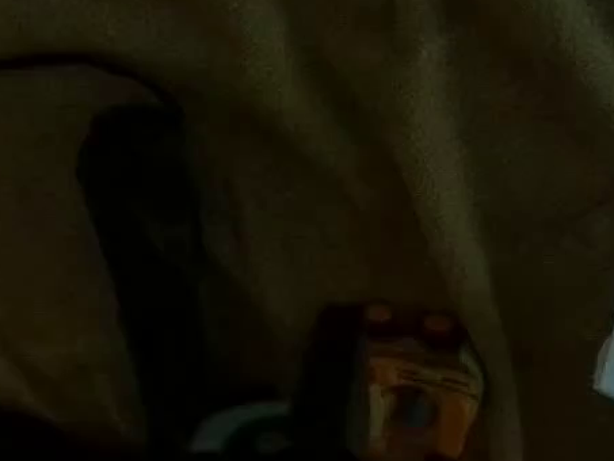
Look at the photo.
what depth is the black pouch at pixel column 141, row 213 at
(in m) Approximately 0.636 m.
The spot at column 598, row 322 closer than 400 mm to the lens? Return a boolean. False
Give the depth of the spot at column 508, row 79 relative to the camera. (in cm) 58.3 cm.
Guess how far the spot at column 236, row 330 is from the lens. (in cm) Roughly 72.6 cm.
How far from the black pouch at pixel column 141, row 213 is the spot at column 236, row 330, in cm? It comes to 13.2 cm.
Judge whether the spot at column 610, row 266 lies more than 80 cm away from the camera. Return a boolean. False
